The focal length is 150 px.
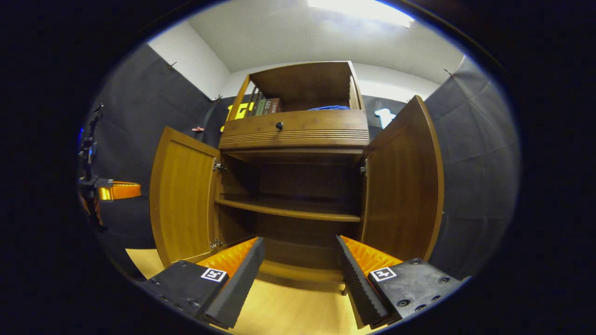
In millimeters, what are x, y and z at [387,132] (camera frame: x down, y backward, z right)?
(-99, -283, 199)

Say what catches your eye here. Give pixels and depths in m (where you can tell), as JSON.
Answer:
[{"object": "single inner shelf", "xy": [288, 211]}, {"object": "small knob", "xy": [279, 125], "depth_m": 0.502}, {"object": "pale wood floor", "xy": [279, 311]}, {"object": "double-door shoe cabinet", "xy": [298, 186]}, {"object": "blue cloth", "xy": [328, 108]}]

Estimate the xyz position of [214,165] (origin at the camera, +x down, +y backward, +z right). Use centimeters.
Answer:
(-2.4, -53.0, -33.7)

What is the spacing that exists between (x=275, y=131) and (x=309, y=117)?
0.439 feet

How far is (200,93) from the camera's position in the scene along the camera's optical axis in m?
0.942

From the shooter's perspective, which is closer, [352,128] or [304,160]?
[352,128]

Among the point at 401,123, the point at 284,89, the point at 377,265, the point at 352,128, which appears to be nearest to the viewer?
the point at 377,265

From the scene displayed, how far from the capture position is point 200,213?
0.436m

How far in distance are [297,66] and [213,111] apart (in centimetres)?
86.1

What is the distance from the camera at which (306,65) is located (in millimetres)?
630

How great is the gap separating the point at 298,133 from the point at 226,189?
409 mm

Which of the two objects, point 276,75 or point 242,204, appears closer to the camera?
point 242,204

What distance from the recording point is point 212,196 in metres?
0.507

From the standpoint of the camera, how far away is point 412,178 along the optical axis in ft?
0.656

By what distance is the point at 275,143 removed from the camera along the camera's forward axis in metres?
0.498

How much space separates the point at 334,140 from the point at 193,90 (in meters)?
1.268

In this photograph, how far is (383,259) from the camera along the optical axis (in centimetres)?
7.8

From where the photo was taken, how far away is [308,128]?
48.4 centimetres
